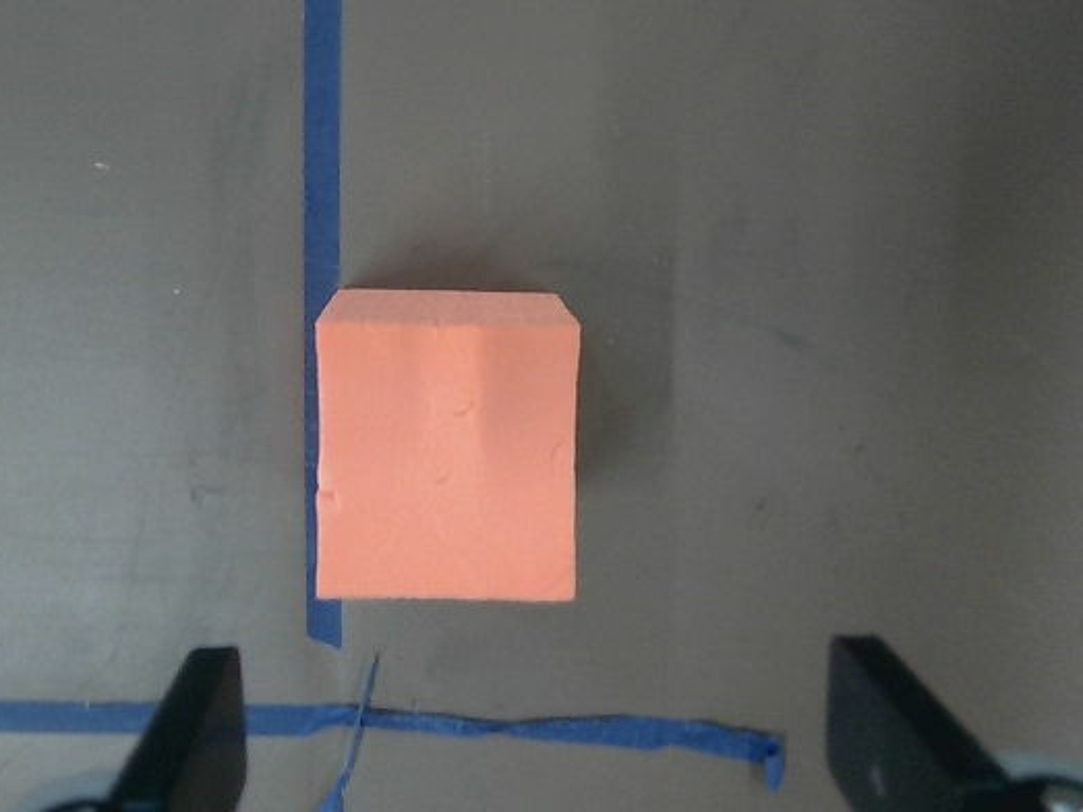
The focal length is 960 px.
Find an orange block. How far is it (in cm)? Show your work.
Pixel: (446, 386)
Endpoints: (319, 445), (574, 445)
Apparent size = 574 - 319 = 255 px
True size: about 5.5 cm
Depth = focal length * true size / apparent size = 960 * 5.5 / 255 = 20.7 cm
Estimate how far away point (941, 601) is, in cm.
27.7
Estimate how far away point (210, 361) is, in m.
0.267
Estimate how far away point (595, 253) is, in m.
0.263
